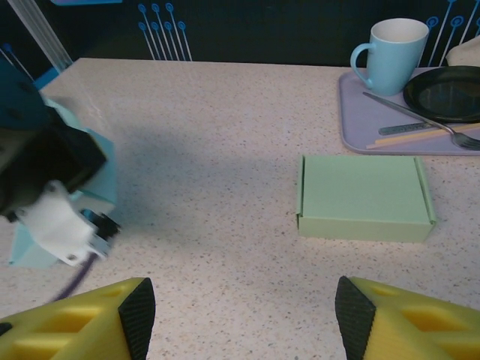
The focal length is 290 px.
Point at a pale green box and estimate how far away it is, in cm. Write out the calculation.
Position in the image: (373, 198)
Opposite edges: (298, 195), (431, 199)
Apparent span = √((431 − 298)² + (199 − 195)²) = 133 px
True span ≈ 15.2 cm
Depth = focal length × true span / apparent span = 290 × 15.2 / 133 = 33.1 cm
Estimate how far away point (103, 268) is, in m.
0.394
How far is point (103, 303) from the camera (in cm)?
7.2
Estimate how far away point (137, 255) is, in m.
0.399
